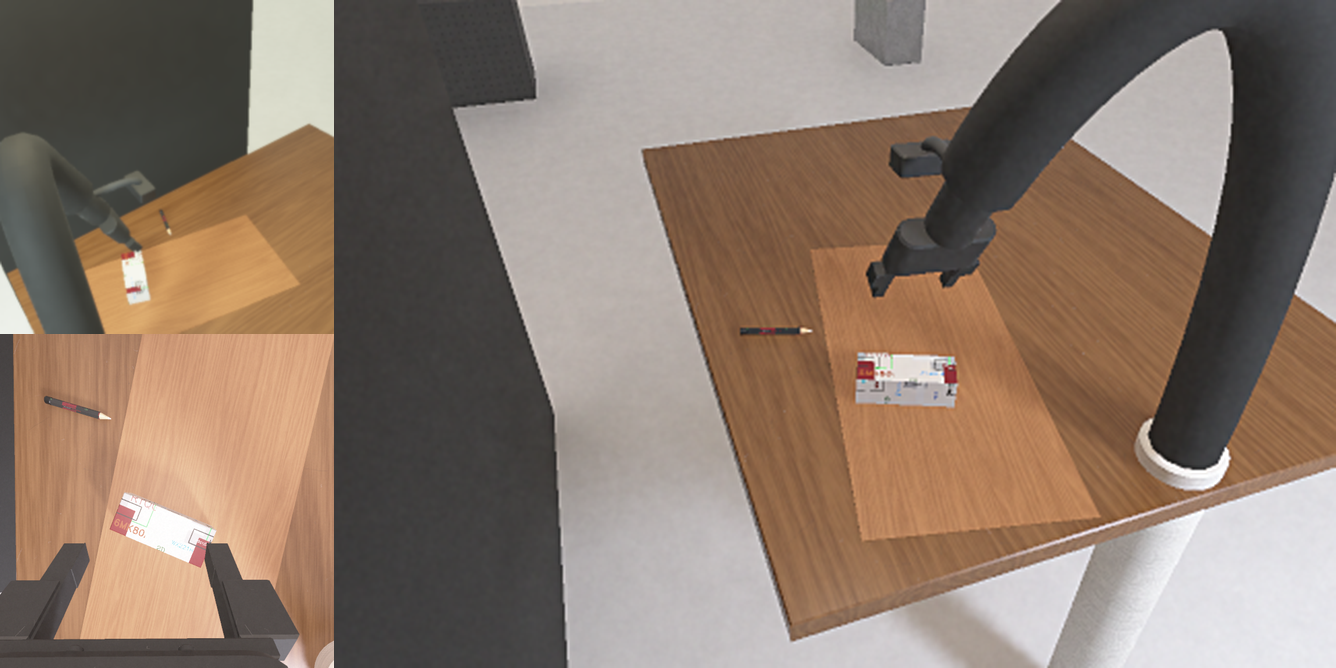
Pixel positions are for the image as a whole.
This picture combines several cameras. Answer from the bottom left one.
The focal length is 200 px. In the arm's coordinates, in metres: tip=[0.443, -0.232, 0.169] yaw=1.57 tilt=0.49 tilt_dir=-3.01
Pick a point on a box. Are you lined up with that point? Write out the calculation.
Box: pixel (163, 528)
Spot straight below the gripper: (161, 525)
Offset right in the image ≈ 0.002 m
Offset up in the image ≈ -0.004 m
Image right, in the arm's axes = (cos(yaw), sin(yaw)) = (cos(1.57), sin(1.57)) = (0.001, 1.000)
Image up, in the arm's axes = (-sin(yaw), cos(yaw)) = (-1.000, 0.001)
Move = offset right × image right + offset up × image up = 0.002 × (0.001, 1.000) + (-0.004) × (-1.000, 0.001) = (0.004, 0.002) m
New position = tip + move = (0.443, -0.232) + (0.004, 0.002) = (0.447, -0.230) m
Distance to move = √(0.004² + 0.002²) = 0.004 m
Lined up (within 0.02 m)? 0.004 < 0.02, so yes
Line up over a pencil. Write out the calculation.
Pencil: pixel (75, 408)
Spot straight below the gripper: (161, 525)
Offset right in the image ≈ -0.116 m
Offset up in the image ≈ 0.148 m
Image right, in the arm's axes = (cos(yaw), sin(yaw)) = (cos(1.57), sin(1.57)) = (0.001, 1.000)
Image up, in the arm's axes = (-sin(yaw), cos(yaw)) = (-1.000, 0.001)
Move = offset right × image right + offset up × image up = -0.116 × (0.001, 1.000) + 0.148 × (-1.000, 0.001) = (-0.148, -0.116) m
New position = tip + move = (0.443, -0.232) + (-0.148, -0.116) = (0.295, -0.348) m
Distance to move = √((-0.148)² + (-0.116)²) = 0.188 m
Already lined up (within 0.02 m)? 0.188 ≥ 0.02, so no
